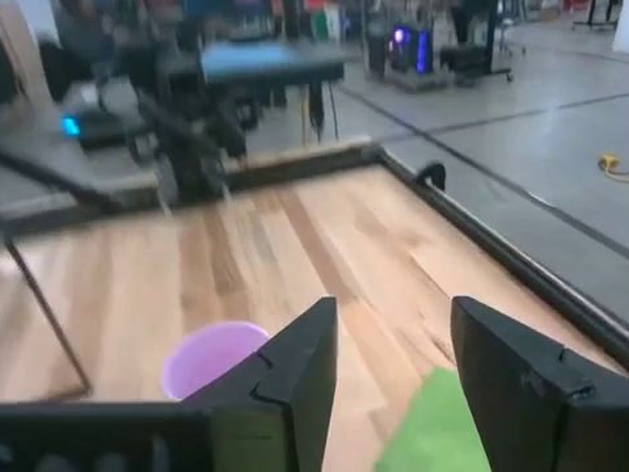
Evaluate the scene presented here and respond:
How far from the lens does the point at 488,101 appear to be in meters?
4.070

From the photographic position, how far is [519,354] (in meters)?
0.068

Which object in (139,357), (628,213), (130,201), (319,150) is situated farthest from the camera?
(628,213)

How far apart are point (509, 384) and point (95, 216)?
0.822 metres

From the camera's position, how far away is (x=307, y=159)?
0.882 metres

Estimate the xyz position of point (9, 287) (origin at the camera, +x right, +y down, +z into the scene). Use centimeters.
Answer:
(-41.8, 7.2, 62.1)

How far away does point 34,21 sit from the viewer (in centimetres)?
485.9

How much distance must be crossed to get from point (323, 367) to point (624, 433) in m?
0.050

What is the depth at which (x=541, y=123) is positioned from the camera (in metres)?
3.395

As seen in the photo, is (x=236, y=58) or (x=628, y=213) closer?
(x=236, y=58)

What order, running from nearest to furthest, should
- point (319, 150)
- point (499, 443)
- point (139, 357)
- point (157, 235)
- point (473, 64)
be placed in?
1. point (499, 443)
2. point (139, 357)
3. point (157, 235)
4. point (319, 150)
5. point (473, 64)

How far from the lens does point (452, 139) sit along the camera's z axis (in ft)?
10.874

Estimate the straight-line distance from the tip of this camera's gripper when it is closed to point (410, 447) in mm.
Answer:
249

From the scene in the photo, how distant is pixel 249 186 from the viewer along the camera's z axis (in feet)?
2.724

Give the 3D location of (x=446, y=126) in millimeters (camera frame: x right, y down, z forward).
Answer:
(1131, -937, 3552)

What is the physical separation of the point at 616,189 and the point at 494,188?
0.708 metres

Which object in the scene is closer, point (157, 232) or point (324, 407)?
point (324, 407)

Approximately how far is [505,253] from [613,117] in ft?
12.374

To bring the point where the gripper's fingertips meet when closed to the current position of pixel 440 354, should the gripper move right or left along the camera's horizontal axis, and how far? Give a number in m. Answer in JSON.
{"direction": "right", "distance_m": 0.111}

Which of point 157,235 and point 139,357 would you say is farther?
point 157,235

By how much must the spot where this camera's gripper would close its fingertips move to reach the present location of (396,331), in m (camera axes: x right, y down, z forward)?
(0.071, 0.086, 0.357)

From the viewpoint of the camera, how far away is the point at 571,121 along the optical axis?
3.379 meters

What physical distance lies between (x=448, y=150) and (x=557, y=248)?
4.546 feet

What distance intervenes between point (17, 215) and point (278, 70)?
67.1 centimetres

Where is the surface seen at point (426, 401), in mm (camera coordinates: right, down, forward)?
(89, 131, 328)

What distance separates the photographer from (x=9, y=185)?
3.249 meters

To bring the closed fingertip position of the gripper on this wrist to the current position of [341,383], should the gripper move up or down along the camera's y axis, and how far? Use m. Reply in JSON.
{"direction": "down", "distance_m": 0.125}
